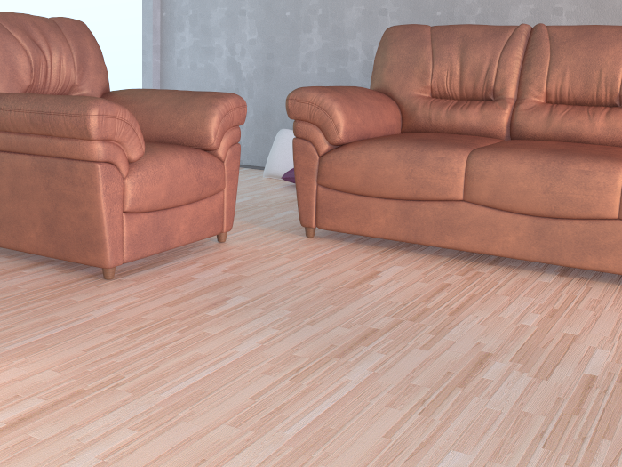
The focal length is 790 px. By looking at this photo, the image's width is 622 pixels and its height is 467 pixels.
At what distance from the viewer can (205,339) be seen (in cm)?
218

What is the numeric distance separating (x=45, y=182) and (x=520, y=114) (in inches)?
81.3

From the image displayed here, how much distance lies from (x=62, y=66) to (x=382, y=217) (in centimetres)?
146

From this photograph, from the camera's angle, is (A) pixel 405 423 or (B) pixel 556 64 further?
(B) pixel 556 64

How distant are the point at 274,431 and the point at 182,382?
32cm

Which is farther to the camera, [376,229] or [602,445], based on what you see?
[376,229]

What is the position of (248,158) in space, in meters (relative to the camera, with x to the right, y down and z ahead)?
(-0.45, -0.53, 5.59)

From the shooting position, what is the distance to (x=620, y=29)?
11.4ft

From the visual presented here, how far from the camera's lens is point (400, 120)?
382cm

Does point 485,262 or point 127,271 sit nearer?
point 127,271

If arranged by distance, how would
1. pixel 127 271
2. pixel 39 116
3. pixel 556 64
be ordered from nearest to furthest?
pixel 39 116
pixel 127 271
pixel 556 64

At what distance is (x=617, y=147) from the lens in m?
3.30

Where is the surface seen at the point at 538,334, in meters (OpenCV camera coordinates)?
(0.66, 0.29, 2.34)

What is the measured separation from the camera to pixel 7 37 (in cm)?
296

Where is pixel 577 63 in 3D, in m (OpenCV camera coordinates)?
(1.16, -0.74, 3.48)

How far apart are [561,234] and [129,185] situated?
1.57m

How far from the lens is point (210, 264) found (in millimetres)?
2955

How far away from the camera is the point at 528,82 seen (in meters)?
3.57

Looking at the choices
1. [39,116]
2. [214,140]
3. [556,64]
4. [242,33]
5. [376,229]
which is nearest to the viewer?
[39,116]

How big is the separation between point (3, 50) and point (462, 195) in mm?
1846

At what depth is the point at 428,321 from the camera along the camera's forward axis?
242cm

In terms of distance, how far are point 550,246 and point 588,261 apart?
0.14 meters

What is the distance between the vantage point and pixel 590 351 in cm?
223
